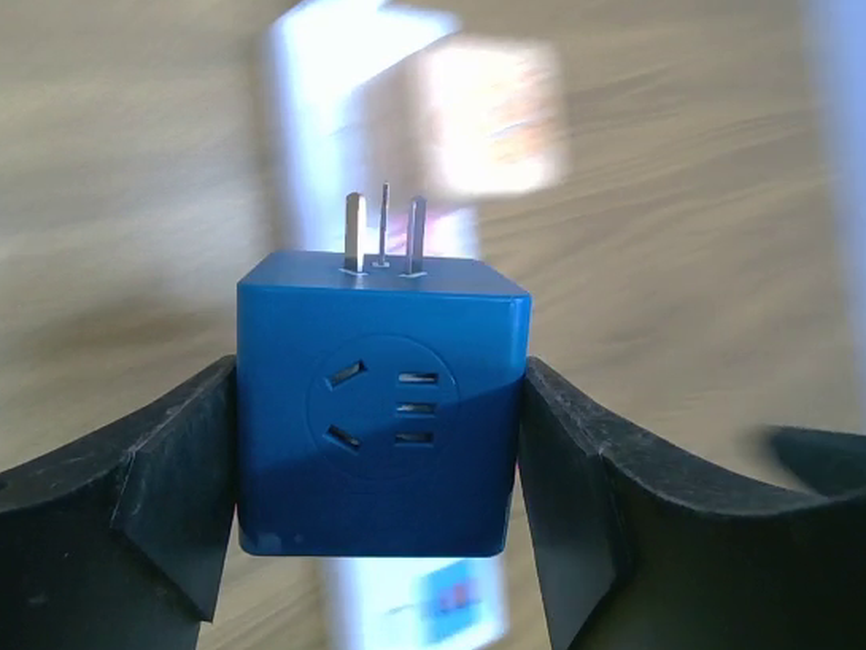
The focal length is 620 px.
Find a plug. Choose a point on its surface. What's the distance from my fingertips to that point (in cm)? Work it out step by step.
Where the fingertips would meet: at (382, 367), depth ≈ 14.9 cm
Plug: at (382, 366), depth ≈ 12.1 cm
Forward = object depth - fingertip depth = 12.1 - 14.9 = -2.8 cm
Right of the fingertips ≈ 0.1 cm
Down from the fingertips ≈ -0.3 cm
Distance = √(forward² + right² + down²) = √((-2.8)² + 0.1² + (-0.3)²) = 2.8 cm
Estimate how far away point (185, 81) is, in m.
0.278
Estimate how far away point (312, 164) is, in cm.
29.6
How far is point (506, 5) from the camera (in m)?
0.399
